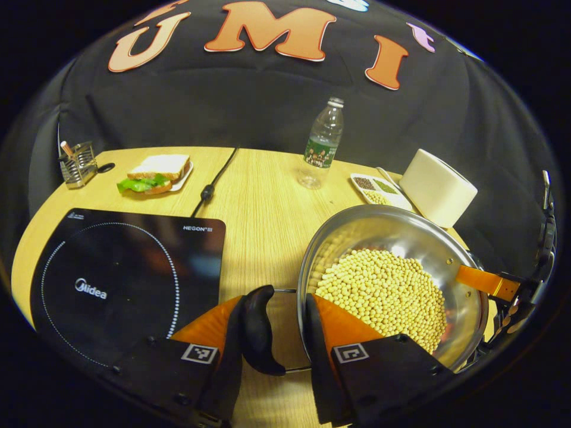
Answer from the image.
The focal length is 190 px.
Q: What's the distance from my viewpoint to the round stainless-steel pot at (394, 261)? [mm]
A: It's about 192 mm away.
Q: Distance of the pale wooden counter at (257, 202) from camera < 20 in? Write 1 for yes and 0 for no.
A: 1
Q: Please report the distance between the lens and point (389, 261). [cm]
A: Point (389, 261) sits about 19.3 cm away.
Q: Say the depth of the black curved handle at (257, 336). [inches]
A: Roughly 3.3 in.
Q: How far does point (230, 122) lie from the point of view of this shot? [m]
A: The depth is 0.493 m.
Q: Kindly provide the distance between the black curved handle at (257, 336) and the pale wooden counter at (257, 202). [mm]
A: Looks like 257 mm.
